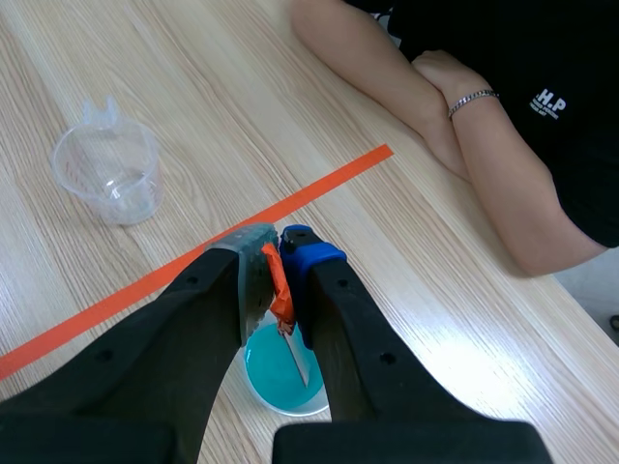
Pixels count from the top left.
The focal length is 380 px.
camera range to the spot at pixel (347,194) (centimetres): 47.8
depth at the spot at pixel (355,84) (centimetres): 53.0
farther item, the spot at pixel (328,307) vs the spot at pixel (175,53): spot at pixel (175,53)
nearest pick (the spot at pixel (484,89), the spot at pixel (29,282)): spot at pixel (29,282)
